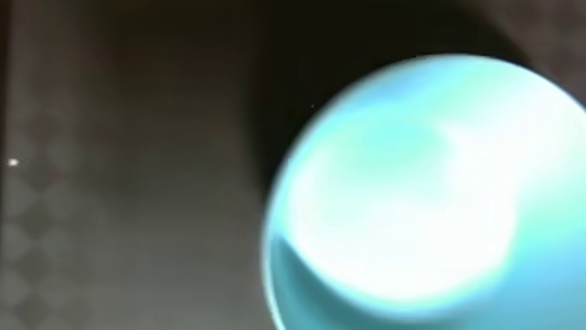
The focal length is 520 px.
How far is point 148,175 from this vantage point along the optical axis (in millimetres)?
194

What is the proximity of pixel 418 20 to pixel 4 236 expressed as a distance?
0.18 meters

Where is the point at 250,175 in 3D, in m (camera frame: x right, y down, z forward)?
(-0.017, 0.004, 0.203)

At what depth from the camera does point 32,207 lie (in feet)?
0.60

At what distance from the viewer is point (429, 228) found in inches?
8.54

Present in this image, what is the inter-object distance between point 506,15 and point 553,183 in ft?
0.23

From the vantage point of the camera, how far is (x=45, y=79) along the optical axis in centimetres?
18.5

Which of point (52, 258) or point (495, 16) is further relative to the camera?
point (495, 16)

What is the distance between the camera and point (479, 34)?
22.2 cm

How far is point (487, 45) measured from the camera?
0.22 metres

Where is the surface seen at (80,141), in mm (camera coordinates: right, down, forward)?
(-80, -9, 188)

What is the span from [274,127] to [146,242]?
6.7 cm

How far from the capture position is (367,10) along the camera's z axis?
0.21 m

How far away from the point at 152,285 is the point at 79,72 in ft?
0.28

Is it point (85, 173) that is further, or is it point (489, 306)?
point (489, 306)

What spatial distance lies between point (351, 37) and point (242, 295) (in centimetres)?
10.9

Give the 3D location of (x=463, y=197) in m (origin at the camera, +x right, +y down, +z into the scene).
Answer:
(0.067, 0.013, 0.219)

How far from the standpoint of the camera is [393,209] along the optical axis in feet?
0.70

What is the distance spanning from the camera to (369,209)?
0.21 metres

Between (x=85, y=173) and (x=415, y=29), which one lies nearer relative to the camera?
(x=85, y=173)

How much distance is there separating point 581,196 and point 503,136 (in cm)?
3.2
